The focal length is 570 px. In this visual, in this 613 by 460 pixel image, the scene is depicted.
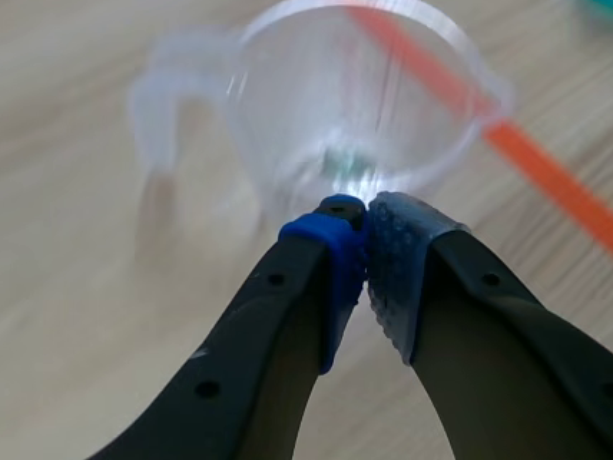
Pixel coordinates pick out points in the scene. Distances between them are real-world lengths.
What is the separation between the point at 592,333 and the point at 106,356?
0.678 ft

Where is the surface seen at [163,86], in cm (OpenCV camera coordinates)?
(-5.1, -5.1, 19.9)

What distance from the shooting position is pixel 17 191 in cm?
27.6

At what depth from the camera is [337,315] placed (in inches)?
4.26

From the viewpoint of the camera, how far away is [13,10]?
336 millimetres

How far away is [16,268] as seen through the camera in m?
0.256

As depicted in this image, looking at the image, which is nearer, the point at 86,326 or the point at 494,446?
the point at 494,446

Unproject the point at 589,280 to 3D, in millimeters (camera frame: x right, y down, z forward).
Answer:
(130, 23, 255)

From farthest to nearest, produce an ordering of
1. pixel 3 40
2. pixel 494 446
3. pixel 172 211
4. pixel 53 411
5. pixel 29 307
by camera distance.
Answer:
pixel 3 40 > pixel 172 211 > pixel 29 307 > pixel 53 411 > pixel 494 446

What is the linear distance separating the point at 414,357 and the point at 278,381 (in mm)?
41

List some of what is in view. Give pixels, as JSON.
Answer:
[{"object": "clear beaker", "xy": [348, 101]}]

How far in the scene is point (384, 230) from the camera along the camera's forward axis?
0.113 m

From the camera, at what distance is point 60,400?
22.9 centimetres

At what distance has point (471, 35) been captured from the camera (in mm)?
330

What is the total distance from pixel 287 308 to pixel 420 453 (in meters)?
0.165

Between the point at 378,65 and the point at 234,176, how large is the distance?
0.092 m

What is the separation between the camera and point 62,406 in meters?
0.228

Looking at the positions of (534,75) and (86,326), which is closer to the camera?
(86,326)
